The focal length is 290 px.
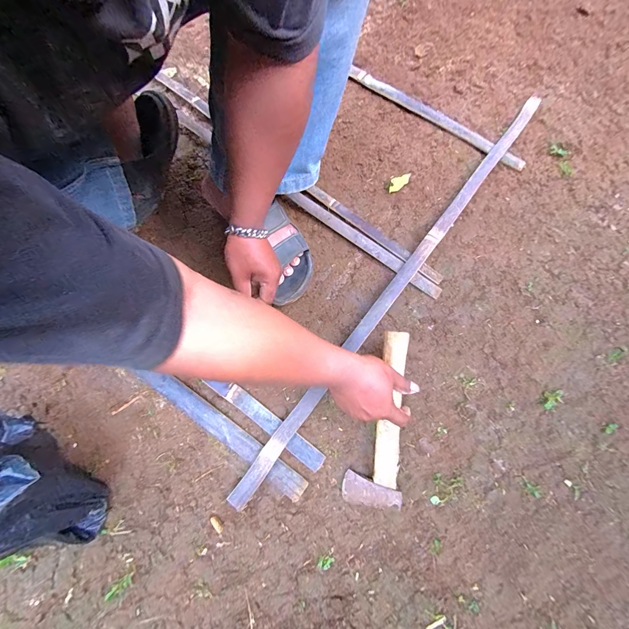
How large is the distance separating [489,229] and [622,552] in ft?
1.894

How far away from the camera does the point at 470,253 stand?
1.906ft

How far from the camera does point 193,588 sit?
42.3 centimetres

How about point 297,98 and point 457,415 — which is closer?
point 297,98

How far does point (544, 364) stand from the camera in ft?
1.704

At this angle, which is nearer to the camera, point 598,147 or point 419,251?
point 419,251

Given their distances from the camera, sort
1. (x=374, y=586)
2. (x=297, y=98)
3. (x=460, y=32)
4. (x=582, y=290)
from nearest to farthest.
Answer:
(x=297, y=98) → (x=374, y=586) → (x=582, y=290) → (x=460, y=32)

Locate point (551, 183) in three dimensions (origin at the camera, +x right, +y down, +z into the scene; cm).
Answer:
(50.7, -28.0, 61.9)

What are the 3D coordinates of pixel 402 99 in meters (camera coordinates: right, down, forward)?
(0.202, -0.496, 0.671)

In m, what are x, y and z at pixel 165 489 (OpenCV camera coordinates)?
(-0.236, 0.277, 0.460)

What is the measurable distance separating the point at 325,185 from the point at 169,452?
584 mm

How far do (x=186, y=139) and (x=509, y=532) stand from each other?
3.120 ft

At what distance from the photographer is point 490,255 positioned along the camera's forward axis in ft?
1.898

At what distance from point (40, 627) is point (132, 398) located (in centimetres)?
31.3

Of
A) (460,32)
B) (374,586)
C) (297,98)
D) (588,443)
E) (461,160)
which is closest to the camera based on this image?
(297,98)

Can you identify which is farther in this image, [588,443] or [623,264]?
[623,264]

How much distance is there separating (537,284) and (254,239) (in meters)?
0.540

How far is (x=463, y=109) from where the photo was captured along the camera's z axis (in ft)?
2.216

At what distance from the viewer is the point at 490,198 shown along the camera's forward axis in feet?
2.010

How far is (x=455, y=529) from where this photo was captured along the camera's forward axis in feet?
1.479

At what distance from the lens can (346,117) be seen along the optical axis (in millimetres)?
667

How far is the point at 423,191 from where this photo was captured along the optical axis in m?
0.617

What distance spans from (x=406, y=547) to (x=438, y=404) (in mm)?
224
